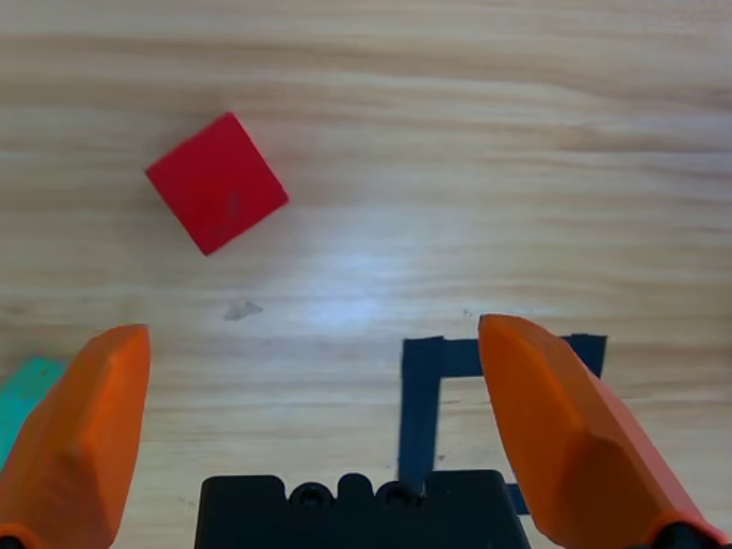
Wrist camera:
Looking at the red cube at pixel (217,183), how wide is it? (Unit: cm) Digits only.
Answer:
3.9
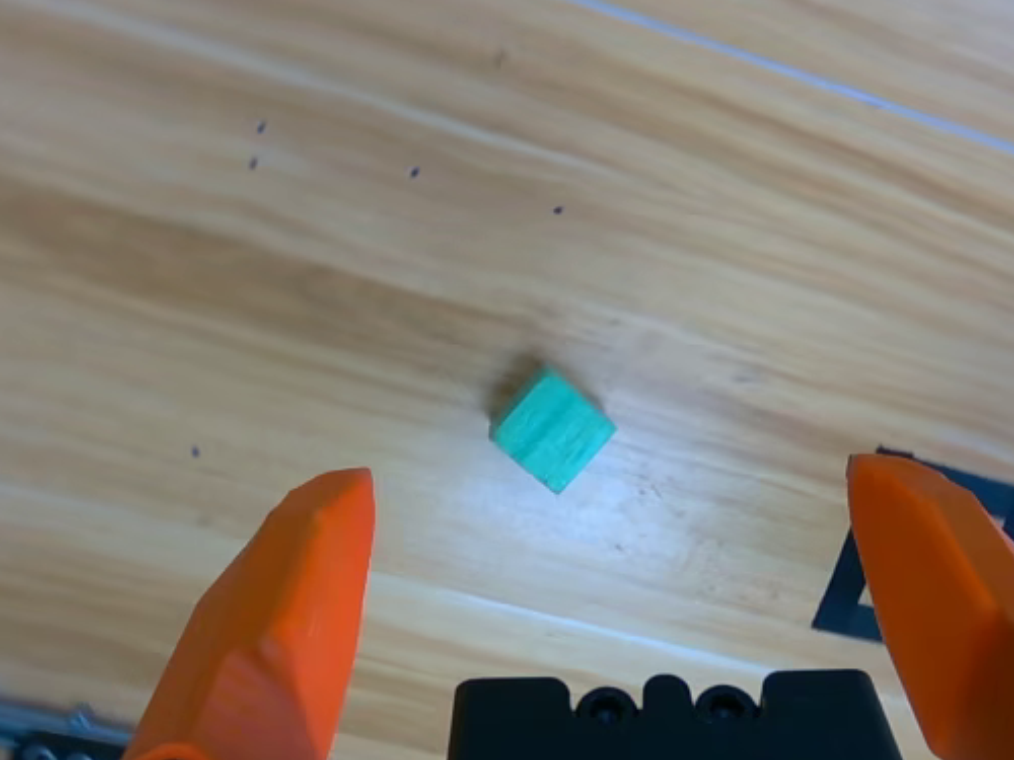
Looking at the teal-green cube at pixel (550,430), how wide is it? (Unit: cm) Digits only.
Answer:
4.2
